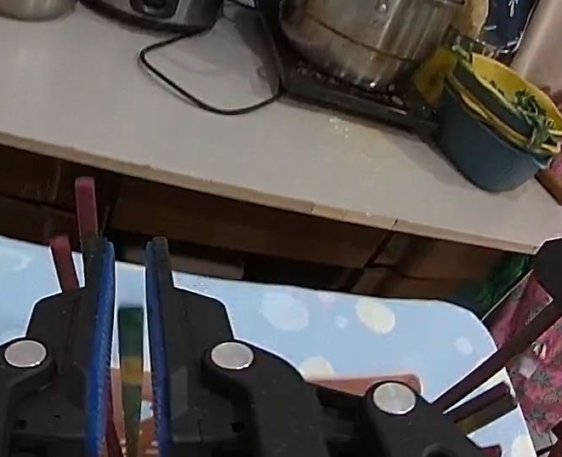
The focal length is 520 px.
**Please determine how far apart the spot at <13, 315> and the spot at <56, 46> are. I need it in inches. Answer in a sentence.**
The spot at <56, 46> lies at a distance from the spot at <13, 315> of about 16.1 inches.

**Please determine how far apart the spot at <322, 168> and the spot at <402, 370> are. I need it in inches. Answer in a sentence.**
The spot at <402, 370> lies at a distance from the spot at <322, 168> of about 10.7 inches.

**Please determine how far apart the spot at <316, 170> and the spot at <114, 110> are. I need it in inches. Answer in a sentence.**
The spot at <114, 110> lies at a distance from the spot at <316, 170> of about 10.1 inches.

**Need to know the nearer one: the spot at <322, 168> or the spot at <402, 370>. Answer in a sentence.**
Looking at the spot at <322, 168> and the spot at <402, 370>, the camera sits closer to the spot at <402, 370>.

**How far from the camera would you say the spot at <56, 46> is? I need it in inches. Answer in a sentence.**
The distance between the camera and the spot at <56, 46> comes out to 24.2 inches.

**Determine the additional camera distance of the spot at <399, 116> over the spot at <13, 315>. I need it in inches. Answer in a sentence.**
The range offset of the spot at <399, 116> beyond the spot at <13, 315> is 17.1 inches.

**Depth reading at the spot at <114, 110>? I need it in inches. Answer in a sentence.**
The distance between the camera and the spot at <114, 110> comes out to 22.2 inches.

